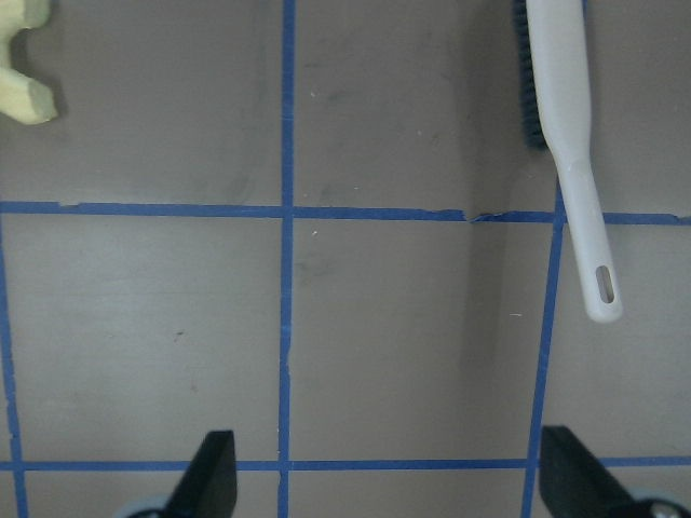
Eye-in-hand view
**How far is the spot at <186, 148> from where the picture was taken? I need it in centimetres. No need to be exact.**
Approximately 42 centimetres

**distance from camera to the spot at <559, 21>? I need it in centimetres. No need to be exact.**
Approximately 37 centimetres

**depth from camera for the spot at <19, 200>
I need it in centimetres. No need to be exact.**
Approximately 42 centimetres

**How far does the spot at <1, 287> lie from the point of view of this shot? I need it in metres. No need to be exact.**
Approximately 0.43 metres

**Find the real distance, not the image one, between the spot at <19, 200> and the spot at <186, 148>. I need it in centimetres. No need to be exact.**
Approximately 15 centimetres

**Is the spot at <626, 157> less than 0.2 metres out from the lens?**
No

